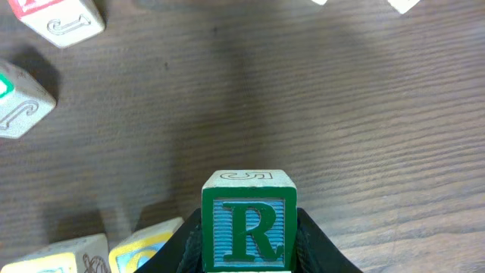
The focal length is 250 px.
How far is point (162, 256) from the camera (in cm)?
6.4
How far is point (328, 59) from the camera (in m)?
0.159
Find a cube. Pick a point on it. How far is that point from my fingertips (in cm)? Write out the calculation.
Where the fingertips would meet: at (241, 224), depth ≈ 9.5 cm
Cube: at (248, 196), depth ≈ 7.8 cm
Forward = object depth − fingertip depth = 7.8 − 9.5 = -1.7 cm
Right of the fingertips ≈ 0.2 cm
Down from the fingertips ≈ -1.5 cm
Total distance = √(forward² + right² + down²) = √((-1.7)² + 0.2² + (-1.5)²) = 2.3 cm
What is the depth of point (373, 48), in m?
0.163
